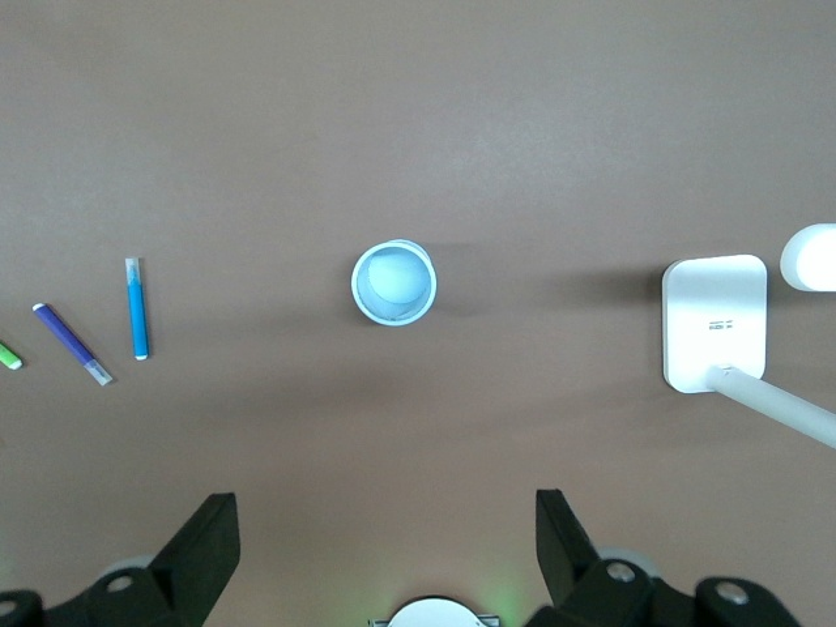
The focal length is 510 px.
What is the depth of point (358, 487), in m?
0.691
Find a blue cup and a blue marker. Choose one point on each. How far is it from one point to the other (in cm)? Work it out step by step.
Blue cup: pixel (393, 280), depth ≈ 62.5 cm
Blue marker: pixel (42, 310), depth ≈ 64.7 cm
Difference in the image plane ≈ 45.7 cm
Depth difference = 64.7 - 62.5 = 2.2 cm
Total distance = sqrt(difference in the image plane^2 + depth difference^2) = sqrt(45.7^2 + 2.2^2) = 45.8 cm
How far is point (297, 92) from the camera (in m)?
0.595
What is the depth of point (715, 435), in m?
0.659
